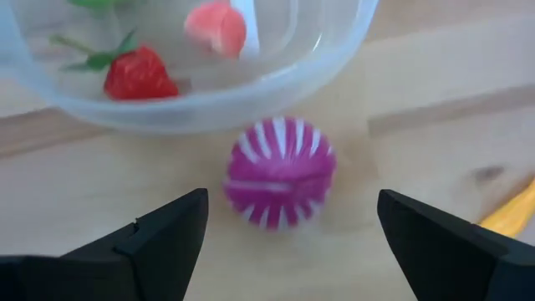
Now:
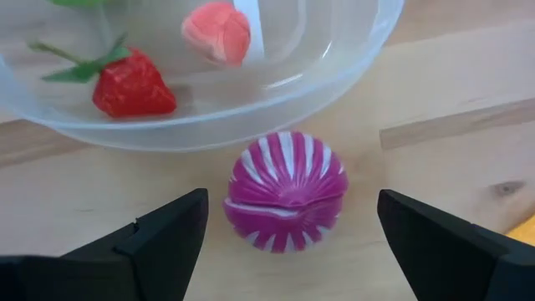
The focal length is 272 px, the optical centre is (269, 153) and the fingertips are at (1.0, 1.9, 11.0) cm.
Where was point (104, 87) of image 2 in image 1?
[115, 75]
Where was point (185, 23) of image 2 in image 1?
[187, 21]
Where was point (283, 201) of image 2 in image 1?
[276, 176]
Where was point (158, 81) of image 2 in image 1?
[163, 73]
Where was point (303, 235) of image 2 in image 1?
[295, 209]
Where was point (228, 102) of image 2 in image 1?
[226, 91]
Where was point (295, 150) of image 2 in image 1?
[287, 132]
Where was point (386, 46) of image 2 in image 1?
[370, 39]
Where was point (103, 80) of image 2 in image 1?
[114, 69]
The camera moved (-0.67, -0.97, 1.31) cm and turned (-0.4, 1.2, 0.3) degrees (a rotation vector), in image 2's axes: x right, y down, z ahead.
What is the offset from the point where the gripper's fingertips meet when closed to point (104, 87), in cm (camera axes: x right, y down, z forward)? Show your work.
Same point in image 1: (115, 75)
Lens distortion: small
Corrected for the turn = (115, 75) rotated by (0.4, -1.2, -0.3) degrees = (107, 73)
Shift in y = 73 − 87 = -14 px
Pixels from centre = 73 − 153 = -80 px
Depth = (focal length × move down − pixels from centre × move ahead) / shift = (272 × (-0.97) − (-80) × 1.31) / (-14) = (-263.84 − (-104.8)) / (-14) = -159.04 / (-14) = 11.4 cm
Right of the camera = (x − centre x) × depth / focal length = (104 − 269) × 11.4 / 272 = -6.9 cm
Down from the camera = (y − centre y) × depth / focal length = (87 − 153) × 11.4 / 272 = -2.8 cm
Offset = (right, down, depth) − fingertips = (-6.9, -2.8, 11.4) − (1.0, 1.9, 11.0) = (-7.9, -4.7, 0.4) cm
Between the fingers? no
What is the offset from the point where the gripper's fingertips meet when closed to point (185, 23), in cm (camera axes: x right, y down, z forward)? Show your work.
Same point in image 1: (187, 21)
Lens distortion: small
Corrected for the turn = (187, 21) rotated by (0.4, -1.2, -0.3) degrees = (180, 18)
Shift in x = 180 − 185 = -5 px, too small to triangulate
Depth ≈ 11.6 cm
Right of the camera = (x − centre x) × depth / focal length = (185 − 269) × 11.6 / 272 = -3.6 cm
Down from the camera = (y − centre y) × depth / focal length = (23 − 153) × 11.6 / 272 = -5.5 cm
Offset = (right, down, depth) − fingertips = (-3.6, -5.5, 11.6) − (1.0, 1.9, 11.0) = (-4.6, -7.4, 0.6) cm
Between the fingers? no
